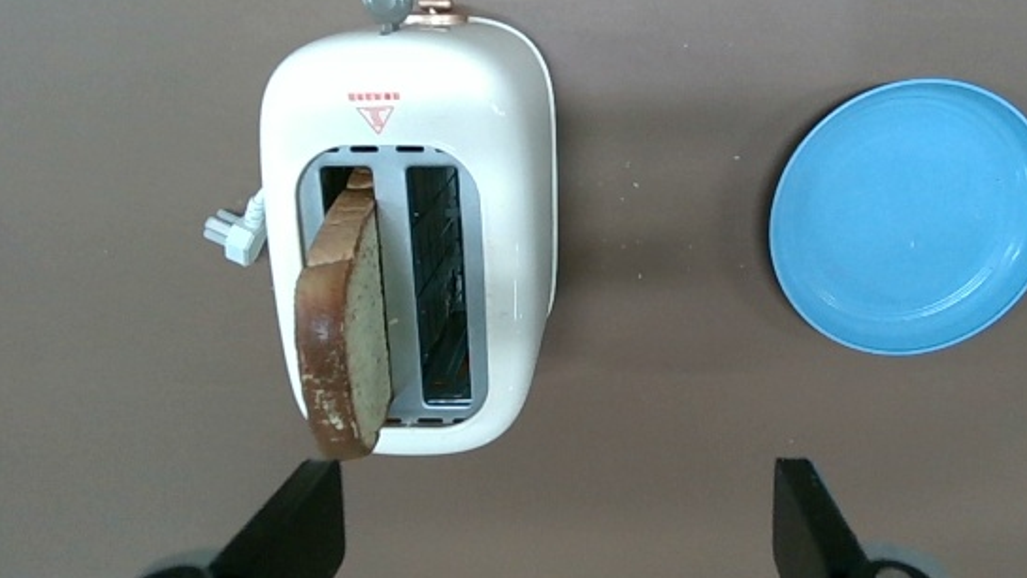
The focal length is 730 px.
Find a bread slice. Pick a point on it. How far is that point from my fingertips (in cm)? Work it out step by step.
Where the fingertips would meet: at (561, 473), depth ≈ 16.4 cm
Bread slice: at (340, 289), depth ≈ 29.9 cm
Ahead = object depth − fingertip depth = 29.9 − 16.4 = 13.5 cm
Right of the fingertips ≈ -9.9 cm
Down from the fingertips ≈ -2.5 cm
Distance = √(ahead² + right² + down²) = √(13.5² + (-9.9)² + (-2.5)²) = 16.9 cm
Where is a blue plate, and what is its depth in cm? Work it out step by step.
Position in the image: (912, 219)
Edges: (912, 81), (912, 353)
Span in pixels = 353 − 81 = 272 px
True span ≈ 19.7 cm
Depth = focal length × true span / span in pixels = 730 × 19.7 / 272 = 52.9 cm
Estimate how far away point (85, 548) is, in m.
0.601
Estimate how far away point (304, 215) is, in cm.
35.6
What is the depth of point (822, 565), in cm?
11.5
